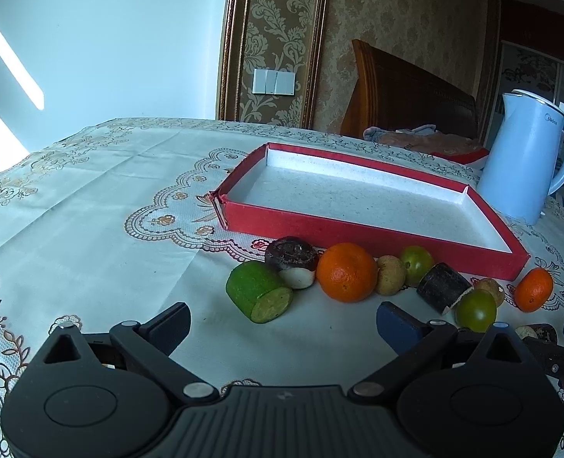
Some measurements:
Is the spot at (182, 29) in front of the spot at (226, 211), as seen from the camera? no
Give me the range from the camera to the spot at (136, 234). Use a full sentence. From where the picture was taken, the spot at (136, 234) is about 24.0 centimeters away.
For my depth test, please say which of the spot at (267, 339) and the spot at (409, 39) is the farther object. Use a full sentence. Of the spot at (267, 339) and the spot at (409, 39), the more distant from the viewpoint is the spot at (409, 39).
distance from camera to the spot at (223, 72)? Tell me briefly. The depth at the spot at (223, 72) is 82.2 centimeters.
